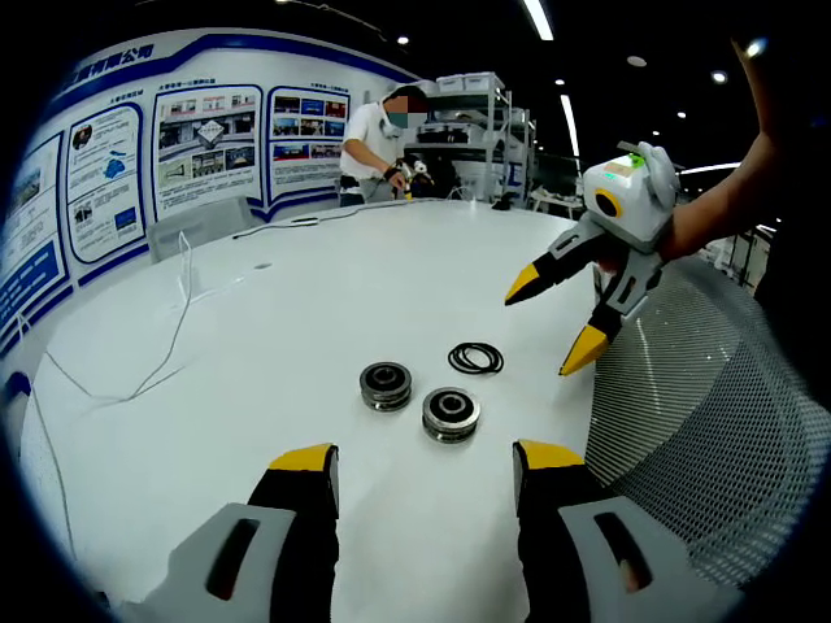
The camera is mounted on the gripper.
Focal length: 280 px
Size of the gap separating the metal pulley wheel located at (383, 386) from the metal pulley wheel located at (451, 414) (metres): 0.019 m
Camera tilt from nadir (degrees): 61°
